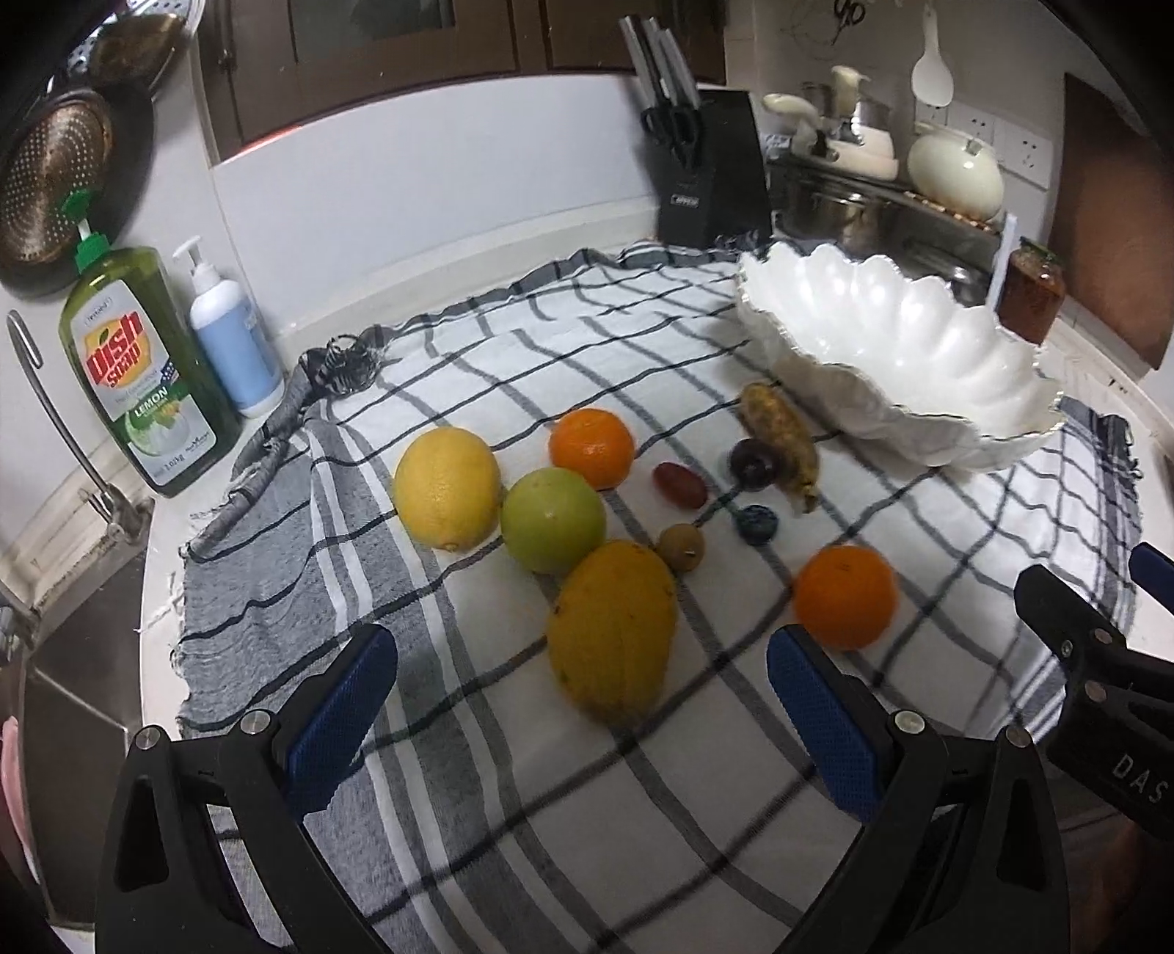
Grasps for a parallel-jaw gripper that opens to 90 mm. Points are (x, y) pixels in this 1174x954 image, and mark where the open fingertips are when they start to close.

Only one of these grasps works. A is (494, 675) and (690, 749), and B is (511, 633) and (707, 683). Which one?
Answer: B

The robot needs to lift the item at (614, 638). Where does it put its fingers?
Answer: [[531, 620], [696, 657]]

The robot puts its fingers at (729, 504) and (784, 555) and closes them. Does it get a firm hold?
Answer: Yes

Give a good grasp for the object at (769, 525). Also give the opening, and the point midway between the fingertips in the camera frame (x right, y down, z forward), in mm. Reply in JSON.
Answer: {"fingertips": [[717, 515], [795, 543]], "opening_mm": 43, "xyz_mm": [88, 15, 216]}

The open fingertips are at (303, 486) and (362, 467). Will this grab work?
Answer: Yes

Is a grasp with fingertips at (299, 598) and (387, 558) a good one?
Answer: No

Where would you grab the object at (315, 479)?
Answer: [[305, 497], [358, 475]]

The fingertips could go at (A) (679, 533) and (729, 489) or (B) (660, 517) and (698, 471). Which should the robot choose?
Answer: B

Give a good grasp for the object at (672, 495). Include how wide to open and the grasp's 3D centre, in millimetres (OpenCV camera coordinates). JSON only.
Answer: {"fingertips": [[645, 520], [707, 466]], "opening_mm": 53, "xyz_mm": [51, -4, 236]}

